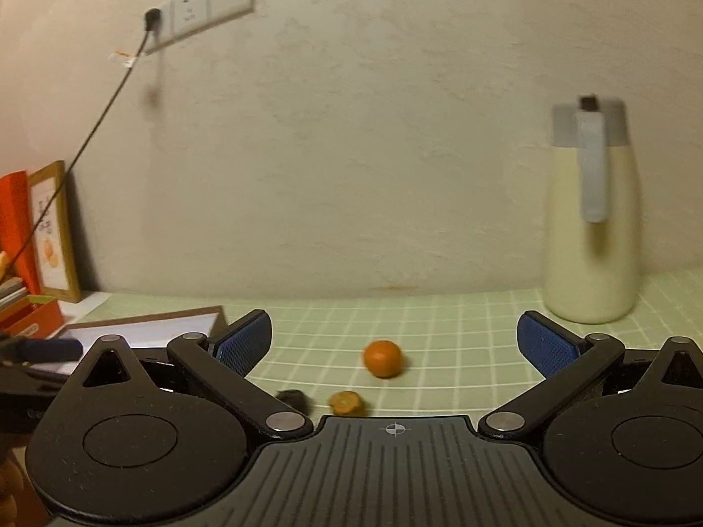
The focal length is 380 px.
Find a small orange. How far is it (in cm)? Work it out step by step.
Position in the image: (383, 359)
Opposite edges: (363, 363), (402, 354)
Span in pixels = √((402 - 363)² + (363 - 354)²) = 40 px
True span ≈ 4.2 cm
Distance from the camera = focal length × true span / span in pixels = 380 × 4.2 / 40 = 39.9 cm
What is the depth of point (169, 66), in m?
0.557
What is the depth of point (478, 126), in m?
0.508
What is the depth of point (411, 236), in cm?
56.6
